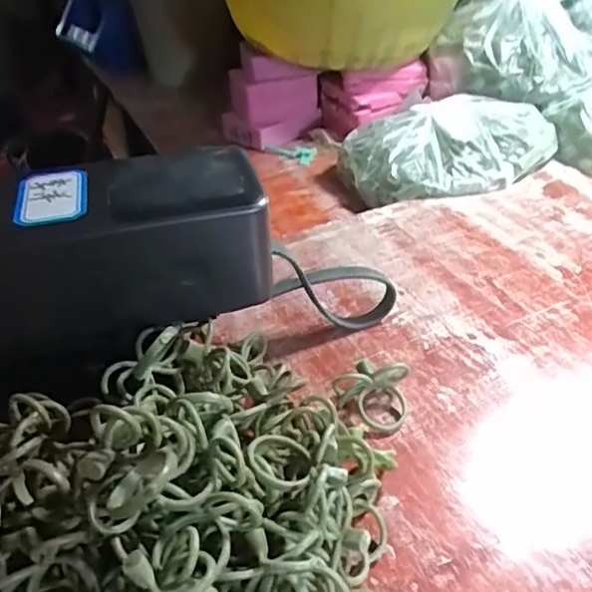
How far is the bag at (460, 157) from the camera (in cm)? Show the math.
Edge pixels: (341, 178), (555, 126)
Actual size ≈ 16.0 cm
Size in the image = √((555 - 341)² + (178 - 126)²) = 220 px
Focal length ≈ 570 px
Depth = focal length × actual size / size in the image = 570 × 16.0 / 220 = 41.5 cm
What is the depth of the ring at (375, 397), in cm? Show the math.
Edge pixels: (335, 400), (405, 400)
Actual size ≈ 3.1 cm
Size in the image = 405 - 335 = 70 px
Depth = focal length × actual size / size in the image = 570 × 3.1 / 70 = 25.2 cm
